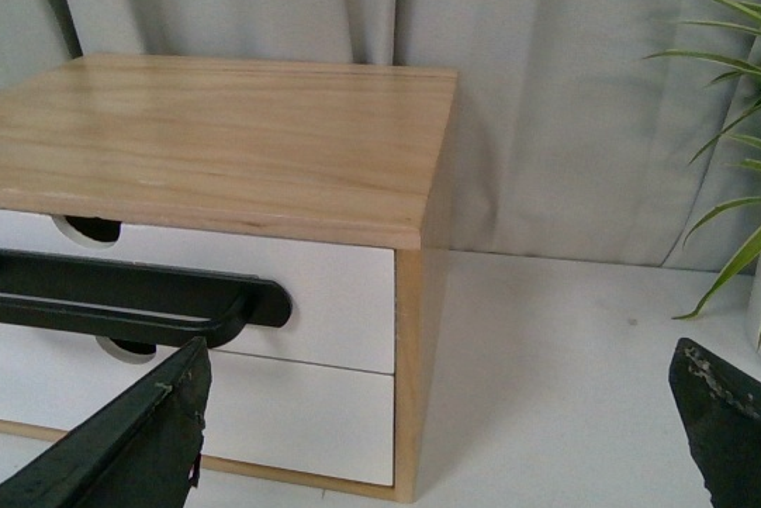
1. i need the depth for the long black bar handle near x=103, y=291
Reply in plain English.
I'd estimate 29.3 cm.
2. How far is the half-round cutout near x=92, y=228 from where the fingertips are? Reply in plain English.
Approximately 26.1 cm.
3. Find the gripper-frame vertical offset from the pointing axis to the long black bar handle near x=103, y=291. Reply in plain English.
It's 10.7 cm down in the gripper's frame.
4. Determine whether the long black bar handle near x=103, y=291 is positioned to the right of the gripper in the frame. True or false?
false
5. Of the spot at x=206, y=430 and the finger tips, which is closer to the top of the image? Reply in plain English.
The finger tips are closer to the top edge than the spot at x=206, y=430.
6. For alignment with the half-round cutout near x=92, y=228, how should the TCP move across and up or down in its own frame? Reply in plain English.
Go 16.6 cm left and 8.3 cm down.
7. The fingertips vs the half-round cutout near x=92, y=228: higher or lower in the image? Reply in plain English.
In the image, the fingertips appear lower than the half-round cutout near x=92, y=228.
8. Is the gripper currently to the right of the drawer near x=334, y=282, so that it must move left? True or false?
true
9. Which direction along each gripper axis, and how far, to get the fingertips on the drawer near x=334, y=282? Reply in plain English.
Move the gripper 3.2 cm left, 9.2 cm down and 14.7 cm forward.
